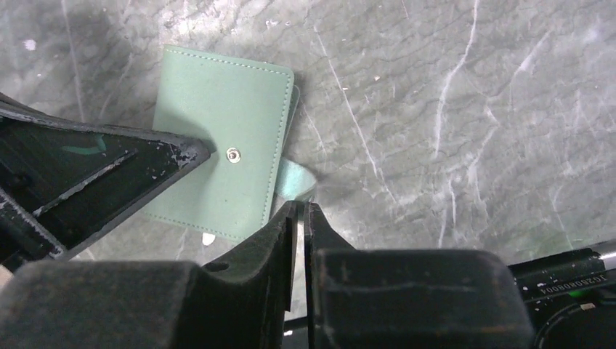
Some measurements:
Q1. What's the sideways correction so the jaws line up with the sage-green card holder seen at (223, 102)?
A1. left 47 mm

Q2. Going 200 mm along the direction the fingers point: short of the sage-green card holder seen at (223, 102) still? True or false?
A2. false

